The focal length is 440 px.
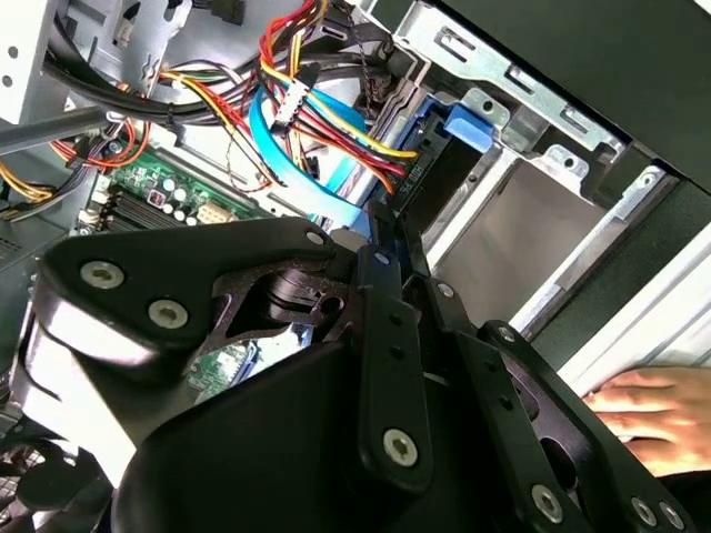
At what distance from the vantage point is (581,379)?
391 mm

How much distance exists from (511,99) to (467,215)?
0.142 ft

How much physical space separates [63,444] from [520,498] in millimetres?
375

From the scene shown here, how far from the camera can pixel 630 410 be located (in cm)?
35.9

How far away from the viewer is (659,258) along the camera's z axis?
151 mm

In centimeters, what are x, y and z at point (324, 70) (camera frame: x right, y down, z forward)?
(-1.5, -9.8, 22.1)

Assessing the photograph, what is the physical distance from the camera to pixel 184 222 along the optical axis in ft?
1.022

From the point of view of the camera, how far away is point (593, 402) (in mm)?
377

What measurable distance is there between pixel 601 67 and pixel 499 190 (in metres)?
0.177

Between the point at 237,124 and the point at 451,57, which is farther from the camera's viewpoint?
the point at 237,124

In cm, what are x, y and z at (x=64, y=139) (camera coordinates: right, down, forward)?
(-17.2, -7.4, 25.8)

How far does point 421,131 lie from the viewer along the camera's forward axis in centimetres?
15.8

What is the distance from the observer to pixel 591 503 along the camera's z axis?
8.4 centimetres

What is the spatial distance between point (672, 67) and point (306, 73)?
0.109m

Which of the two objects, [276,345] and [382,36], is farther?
[276,345]

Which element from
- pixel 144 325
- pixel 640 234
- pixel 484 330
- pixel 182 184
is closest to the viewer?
pixel 144 325

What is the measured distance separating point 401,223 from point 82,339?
0.106 metres

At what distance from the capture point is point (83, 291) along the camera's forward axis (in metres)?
0.067

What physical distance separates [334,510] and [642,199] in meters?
0.145

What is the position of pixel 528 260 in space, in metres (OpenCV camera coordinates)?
(0.089, -0.002, 0.225)

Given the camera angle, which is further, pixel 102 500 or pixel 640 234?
pixel 102 500

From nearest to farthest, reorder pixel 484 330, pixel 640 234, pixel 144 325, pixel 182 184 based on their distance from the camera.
1. pixel 144 325
2. pixel 484 330
3. pixel 640 234
4. pixel 182 184

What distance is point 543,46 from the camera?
4.95 inches
